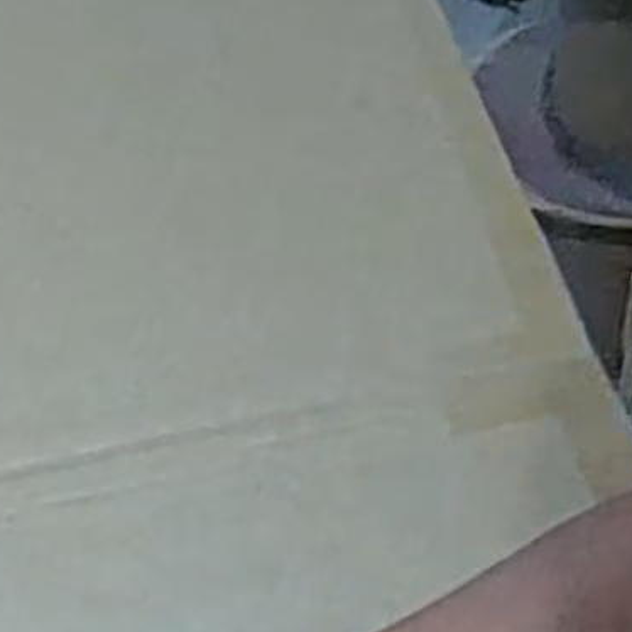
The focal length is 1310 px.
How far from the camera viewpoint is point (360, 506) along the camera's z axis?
50.5cm

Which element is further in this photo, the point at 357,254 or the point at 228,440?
the point at 357,254

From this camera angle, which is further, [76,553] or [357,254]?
[357,254]

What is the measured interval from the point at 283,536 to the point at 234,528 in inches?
0.77

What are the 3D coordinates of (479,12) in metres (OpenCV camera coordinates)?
(0.244, -0.453, 1.958)

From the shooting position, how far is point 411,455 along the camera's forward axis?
52.0cm

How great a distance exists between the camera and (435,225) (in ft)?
2.001

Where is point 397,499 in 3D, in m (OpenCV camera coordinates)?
(0.032, 0.071, 0.505)

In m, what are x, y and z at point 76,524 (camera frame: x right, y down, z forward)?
(-0.092, 0.081, 0.512)

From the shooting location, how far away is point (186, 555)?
49.6 cm

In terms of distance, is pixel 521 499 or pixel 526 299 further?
pixel 526 299

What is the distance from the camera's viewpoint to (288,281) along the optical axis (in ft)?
1.935

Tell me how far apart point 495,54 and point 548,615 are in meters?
1.049

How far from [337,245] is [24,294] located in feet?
0.475

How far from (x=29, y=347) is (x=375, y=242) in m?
0.163

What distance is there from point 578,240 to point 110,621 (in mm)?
855

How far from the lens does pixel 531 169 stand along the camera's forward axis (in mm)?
1317

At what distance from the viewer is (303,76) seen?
27.72 inches

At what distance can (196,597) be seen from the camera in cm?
48.4

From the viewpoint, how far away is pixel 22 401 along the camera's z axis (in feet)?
1.855

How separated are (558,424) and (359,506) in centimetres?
8.7
